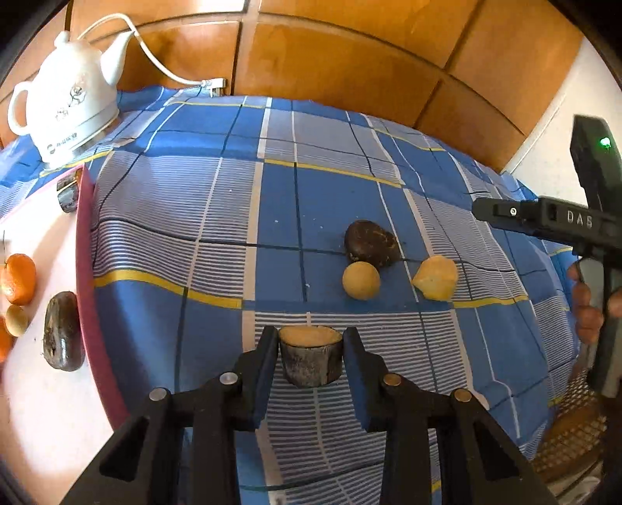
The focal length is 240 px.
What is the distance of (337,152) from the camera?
0.27 metres

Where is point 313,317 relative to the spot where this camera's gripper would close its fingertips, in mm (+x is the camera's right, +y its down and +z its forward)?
(3, -5, 22)

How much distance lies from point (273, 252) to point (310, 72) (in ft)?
1.20

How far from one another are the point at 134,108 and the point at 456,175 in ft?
1.86

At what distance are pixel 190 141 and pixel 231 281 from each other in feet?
0.59

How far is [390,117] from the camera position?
40.1 cm

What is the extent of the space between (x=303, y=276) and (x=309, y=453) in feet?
0.38

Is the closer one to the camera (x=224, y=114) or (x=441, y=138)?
(x=224, y=114)

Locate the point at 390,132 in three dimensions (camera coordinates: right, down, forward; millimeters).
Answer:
(144, -244, 352)

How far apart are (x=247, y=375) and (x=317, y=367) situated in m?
0.04

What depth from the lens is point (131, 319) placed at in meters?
0.10

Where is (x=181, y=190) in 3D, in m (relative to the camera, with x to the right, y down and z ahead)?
(-0.111, -0.070, 0.178)

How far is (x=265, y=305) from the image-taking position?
148mm

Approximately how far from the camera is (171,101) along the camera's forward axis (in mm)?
265

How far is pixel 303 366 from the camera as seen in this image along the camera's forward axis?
10.6 cm

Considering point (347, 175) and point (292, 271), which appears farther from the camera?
point (347, 175)

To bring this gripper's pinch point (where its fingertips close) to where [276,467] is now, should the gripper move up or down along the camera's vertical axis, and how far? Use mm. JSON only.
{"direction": "down", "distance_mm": 70}

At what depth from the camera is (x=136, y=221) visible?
141 millimetres

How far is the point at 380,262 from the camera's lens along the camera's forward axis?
169mm

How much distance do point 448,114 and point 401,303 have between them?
19.31 inches

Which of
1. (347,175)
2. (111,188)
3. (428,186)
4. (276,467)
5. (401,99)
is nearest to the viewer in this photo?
(276,467)

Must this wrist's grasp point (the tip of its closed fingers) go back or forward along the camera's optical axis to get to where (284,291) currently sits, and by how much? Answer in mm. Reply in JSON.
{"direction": "forward", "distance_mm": 26}

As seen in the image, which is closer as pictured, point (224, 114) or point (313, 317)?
point (313, 317)

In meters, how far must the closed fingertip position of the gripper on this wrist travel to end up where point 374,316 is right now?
0.06

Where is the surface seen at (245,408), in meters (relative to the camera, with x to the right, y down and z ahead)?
(-0.020, 0.044, 0.065)

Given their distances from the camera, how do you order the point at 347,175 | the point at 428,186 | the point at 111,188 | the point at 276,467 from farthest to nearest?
the point at 428,186 > the point at 347,175 > the point at 111,188 > the point at 276,467

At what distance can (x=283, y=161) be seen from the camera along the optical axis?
231mm
